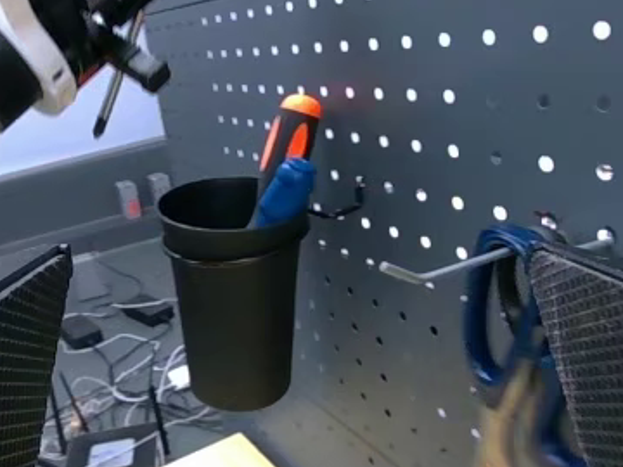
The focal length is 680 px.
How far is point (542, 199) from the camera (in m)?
0.26
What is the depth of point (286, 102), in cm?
37.1
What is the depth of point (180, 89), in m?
0.58
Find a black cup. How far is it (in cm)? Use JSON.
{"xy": [234, 272], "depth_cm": 35.2}
